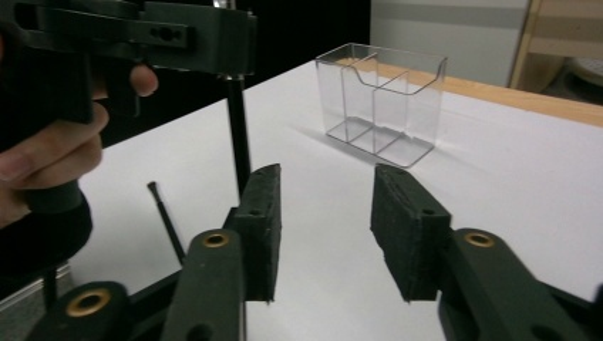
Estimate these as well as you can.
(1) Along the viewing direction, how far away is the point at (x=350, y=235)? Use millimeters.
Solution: Around 269 mm
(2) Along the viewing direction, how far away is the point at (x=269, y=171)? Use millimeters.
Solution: Around 102 mm
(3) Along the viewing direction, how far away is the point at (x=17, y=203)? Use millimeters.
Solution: Around 172 mm
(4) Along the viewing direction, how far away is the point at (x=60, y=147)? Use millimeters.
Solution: Around 155 mm
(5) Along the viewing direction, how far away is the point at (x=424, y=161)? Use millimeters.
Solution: Around 334 mm
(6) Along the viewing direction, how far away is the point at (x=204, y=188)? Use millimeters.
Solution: Around 354 mm
